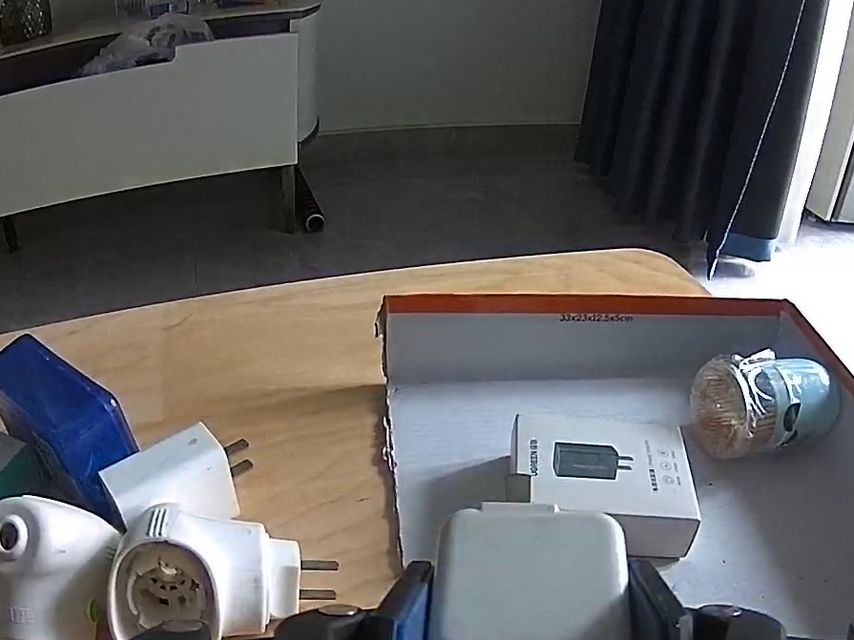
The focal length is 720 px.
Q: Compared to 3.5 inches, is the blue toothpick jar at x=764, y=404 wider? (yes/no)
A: No.
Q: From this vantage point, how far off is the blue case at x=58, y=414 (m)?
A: Approximately 0.240 metres.
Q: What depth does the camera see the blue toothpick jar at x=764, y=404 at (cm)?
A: Approximately 32.1 centimetres.
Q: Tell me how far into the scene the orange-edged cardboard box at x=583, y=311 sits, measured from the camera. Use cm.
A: Approximately 36.7 centimetres.
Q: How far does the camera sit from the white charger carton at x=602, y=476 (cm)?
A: Approximately 29.2 centimetres.
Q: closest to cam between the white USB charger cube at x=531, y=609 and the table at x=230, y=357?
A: The white USB charger cube.
